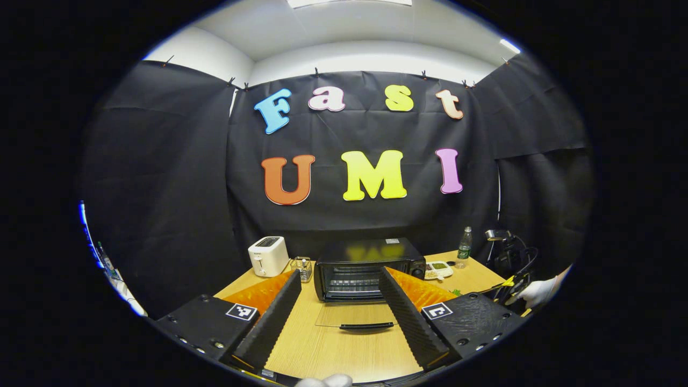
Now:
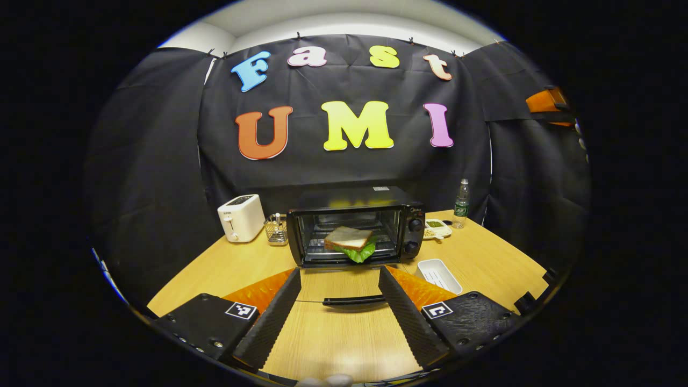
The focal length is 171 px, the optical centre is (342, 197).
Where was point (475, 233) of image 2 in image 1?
[475, 272]
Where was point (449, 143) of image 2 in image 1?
[458, 188]
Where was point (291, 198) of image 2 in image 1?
[312, 241]
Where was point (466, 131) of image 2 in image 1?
[476, 172]
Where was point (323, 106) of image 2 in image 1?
[343, 156]
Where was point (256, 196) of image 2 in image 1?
[281, 239]
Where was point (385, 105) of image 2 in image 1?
[399, 154]
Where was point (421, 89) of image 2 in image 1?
[433, 133]
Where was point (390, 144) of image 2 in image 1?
[403, 194]
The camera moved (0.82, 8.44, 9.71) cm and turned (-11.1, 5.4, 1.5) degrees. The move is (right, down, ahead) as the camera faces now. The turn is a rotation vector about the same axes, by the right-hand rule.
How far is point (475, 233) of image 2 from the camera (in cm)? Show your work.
Match in image 1: (475, 272)
Lens distortion: too large to triangulate
Depth by eye: about 47.9 cm
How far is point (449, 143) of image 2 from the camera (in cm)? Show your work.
Match in image 1: (458, 188)
Lens distortion: too large to triangulate
Depth by eye: about 72.1 cm
